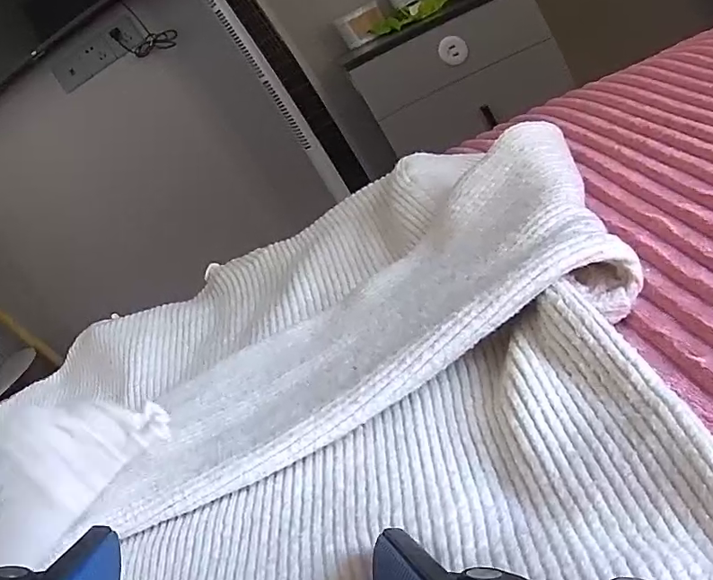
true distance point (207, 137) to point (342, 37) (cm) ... 45.3
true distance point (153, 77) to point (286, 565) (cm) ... 167.5
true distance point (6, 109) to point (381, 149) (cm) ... 104.1
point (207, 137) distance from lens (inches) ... 67.4
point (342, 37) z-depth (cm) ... 152.3
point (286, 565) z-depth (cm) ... 17.3
